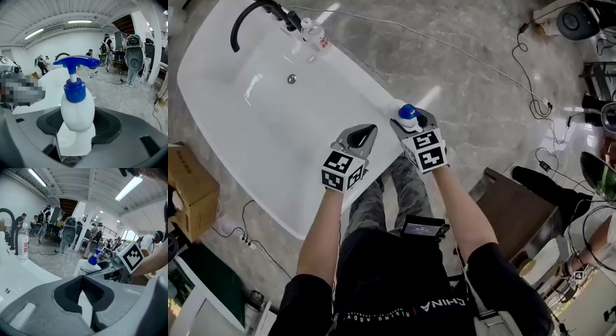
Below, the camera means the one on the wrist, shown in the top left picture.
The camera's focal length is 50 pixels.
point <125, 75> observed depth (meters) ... 1.62
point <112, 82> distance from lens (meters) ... 1.36
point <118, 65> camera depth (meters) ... 2.27
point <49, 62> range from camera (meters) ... 2.98
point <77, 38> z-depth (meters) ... 2.74
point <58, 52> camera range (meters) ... 2.89
